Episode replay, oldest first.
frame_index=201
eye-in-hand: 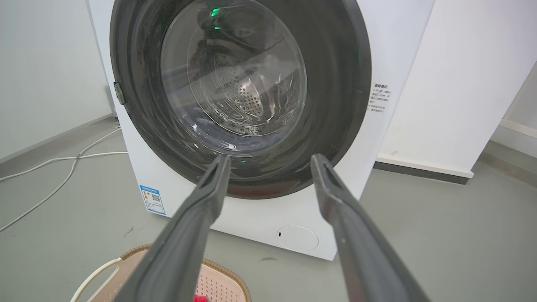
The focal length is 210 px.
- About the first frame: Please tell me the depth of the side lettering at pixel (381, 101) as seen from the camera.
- 35.8 centimetres
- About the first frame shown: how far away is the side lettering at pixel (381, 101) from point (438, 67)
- 70.1 centimetres
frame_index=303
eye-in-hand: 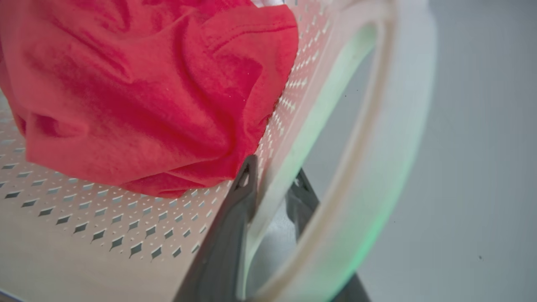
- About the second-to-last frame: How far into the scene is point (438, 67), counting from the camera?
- 80.9 centimetres
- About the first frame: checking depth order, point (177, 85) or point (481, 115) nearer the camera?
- point (177, 85)
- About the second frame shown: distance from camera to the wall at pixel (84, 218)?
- 15.4 centimetres
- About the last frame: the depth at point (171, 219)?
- 17.2 centimetres
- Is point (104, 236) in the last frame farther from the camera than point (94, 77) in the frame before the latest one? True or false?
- false
